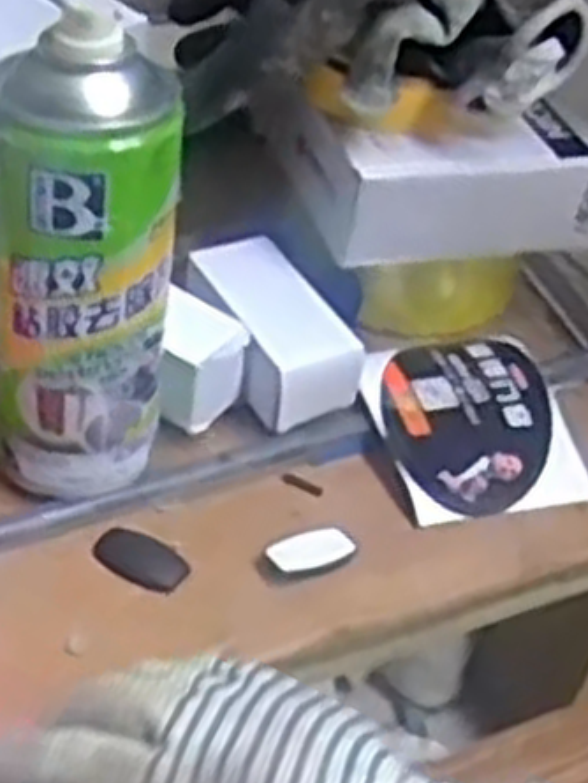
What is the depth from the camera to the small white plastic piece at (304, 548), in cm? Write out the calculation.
Opposite edges: (268, 564), (353, 540)
Physical span parallel to the image plane ≈ 3.4 cm
Span in pixels = sqrt((353 - 268)^2 + (564 - 540)^2) = 88 px
Focal length ≈ 1330 px
Distance = focal length * physical span / span in pixels = 1330 * 3.4 / 88 = 51.4 cm
